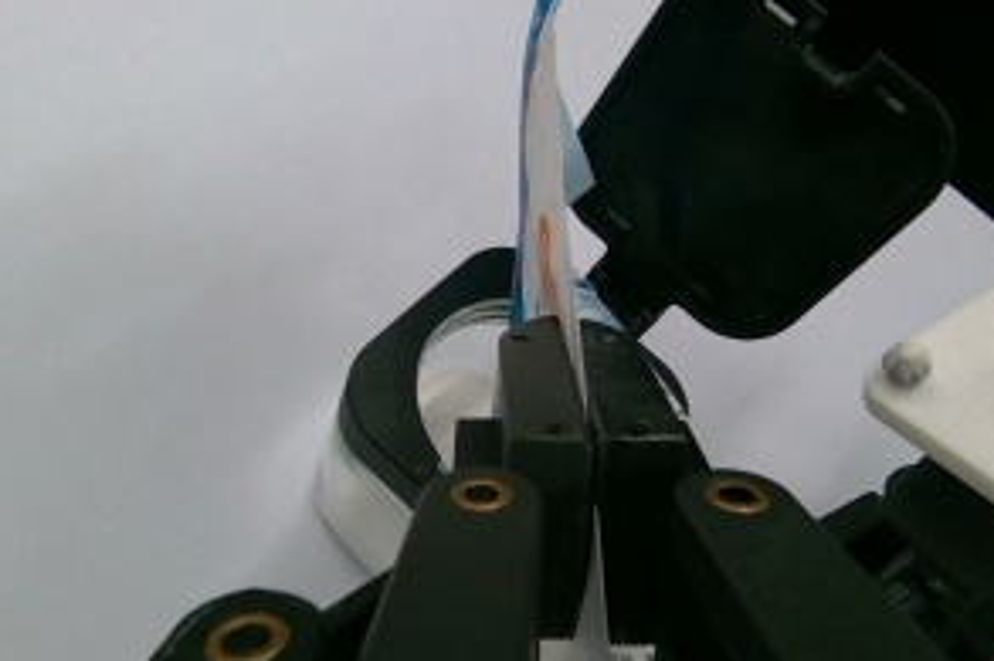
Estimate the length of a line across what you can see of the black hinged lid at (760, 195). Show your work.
Physical size: about 7.2 cm
Edge pixels: (611, 80), (853, 267)
Size in pixels = sqrt((853 - 611)^2 + (267 - 80)^2) = 306 px
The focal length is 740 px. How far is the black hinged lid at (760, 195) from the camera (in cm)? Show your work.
Depth = focal length * physical size / size in pixels = 740 * 7.2 / 306 = 17.4 cm
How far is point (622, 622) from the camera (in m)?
0.085
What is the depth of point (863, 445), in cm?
31.5
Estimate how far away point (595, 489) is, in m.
0.086
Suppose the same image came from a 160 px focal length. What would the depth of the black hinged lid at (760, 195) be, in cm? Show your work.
Depth = focal length * physical size / size in pixels = 160 * 7.2 / 306 = 3.8 cm
